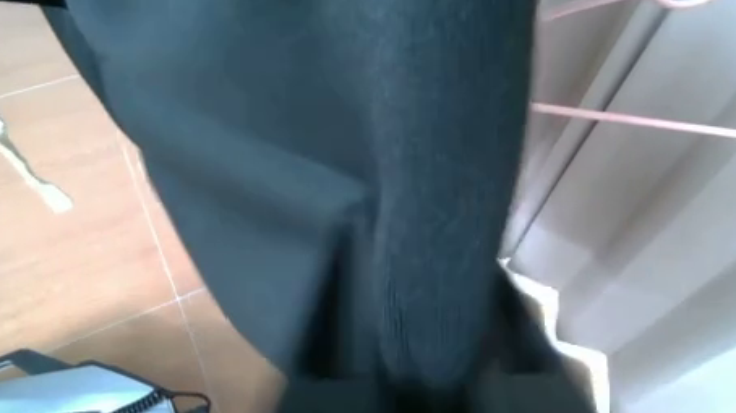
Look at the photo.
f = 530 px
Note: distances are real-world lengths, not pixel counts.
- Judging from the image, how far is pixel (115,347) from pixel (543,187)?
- 989mm
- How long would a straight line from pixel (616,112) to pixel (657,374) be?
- 536mm
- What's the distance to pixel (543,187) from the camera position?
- 1113mm
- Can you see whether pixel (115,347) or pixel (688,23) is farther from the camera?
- pixel (115,347)
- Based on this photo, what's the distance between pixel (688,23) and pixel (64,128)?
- 1456mm
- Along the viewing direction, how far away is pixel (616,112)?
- 865mm
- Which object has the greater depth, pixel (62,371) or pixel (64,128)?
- pixel (64,128)
